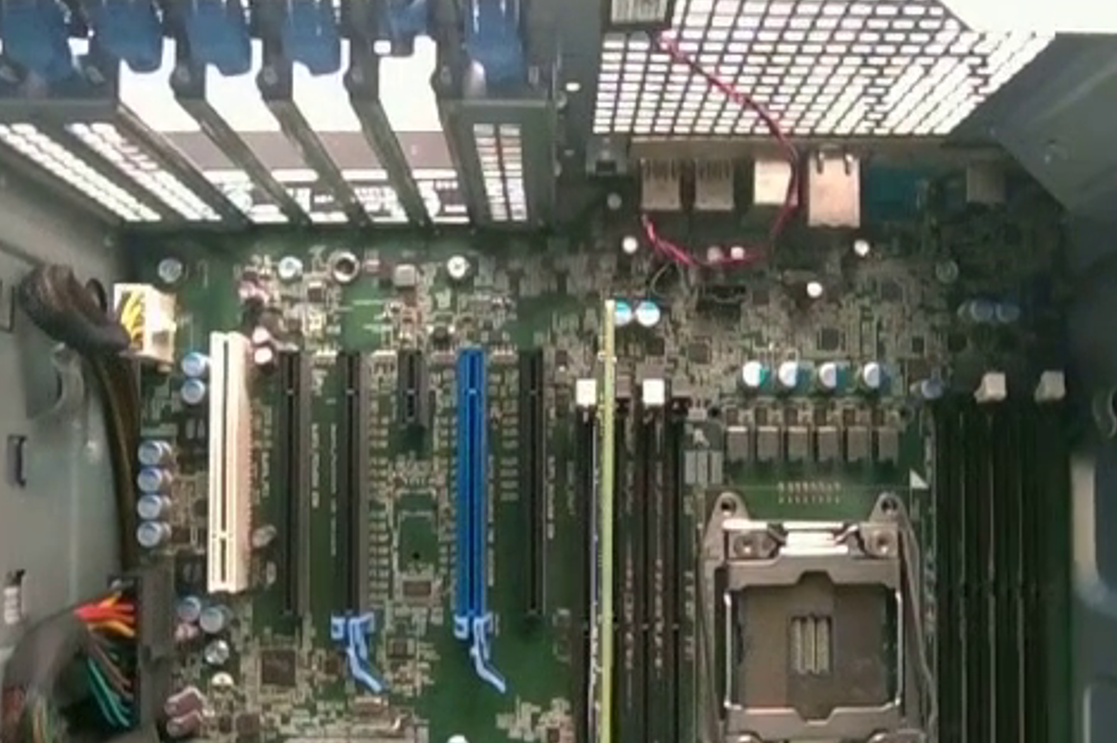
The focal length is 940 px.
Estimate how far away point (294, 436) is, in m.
0.315
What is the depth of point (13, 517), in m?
0.262
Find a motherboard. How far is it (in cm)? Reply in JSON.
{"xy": [520, 515], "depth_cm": 32.1}
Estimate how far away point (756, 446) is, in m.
0.323
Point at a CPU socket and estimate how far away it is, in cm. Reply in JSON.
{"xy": [810, 627], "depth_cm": 32.1}
